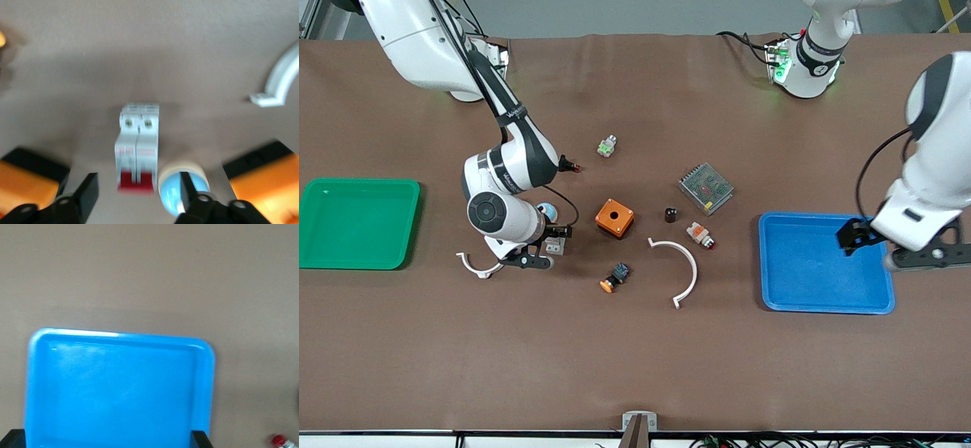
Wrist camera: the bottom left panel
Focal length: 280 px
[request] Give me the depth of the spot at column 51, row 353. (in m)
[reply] 0.524 m
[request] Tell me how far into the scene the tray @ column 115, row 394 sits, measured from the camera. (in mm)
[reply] 519 mm
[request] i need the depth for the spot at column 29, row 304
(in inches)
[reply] 20.8 in
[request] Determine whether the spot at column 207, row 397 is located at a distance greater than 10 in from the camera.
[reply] yes
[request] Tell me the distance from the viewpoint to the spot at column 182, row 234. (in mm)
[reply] 518 mm
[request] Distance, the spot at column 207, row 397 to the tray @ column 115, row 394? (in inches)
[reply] 6.5 in
